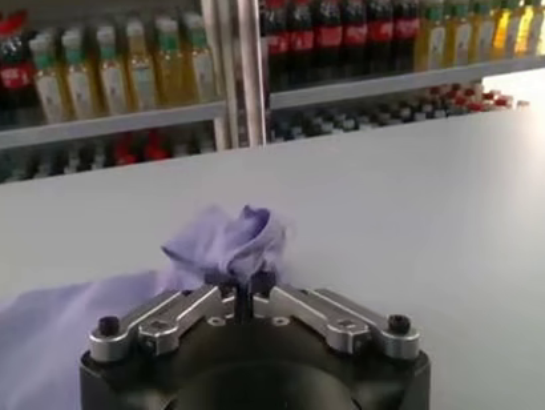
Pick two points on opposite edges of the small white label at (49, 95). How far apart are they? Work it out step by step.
True size ≈ 10.8 cm
Edges: (45, 75), (55, 121)
Size in the image = sqrt((55 - 45)^2 + (121 - 75)^2) = 47 px
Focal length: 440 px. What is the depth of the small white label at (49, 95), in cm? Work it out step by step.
Distance = focal length * true size / size in the image = 440 * 10.8 / 47 = 101.1 cm
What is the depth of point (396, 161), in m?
0.49
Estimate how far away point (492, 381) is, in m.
0.23
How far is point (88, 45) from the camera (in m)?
1.04
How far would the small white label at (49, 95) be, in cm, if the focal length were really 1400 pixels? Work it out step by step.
Distance = focal length * true size / size in the image = 1400 * 10.8 / 47 = 321.7 cm
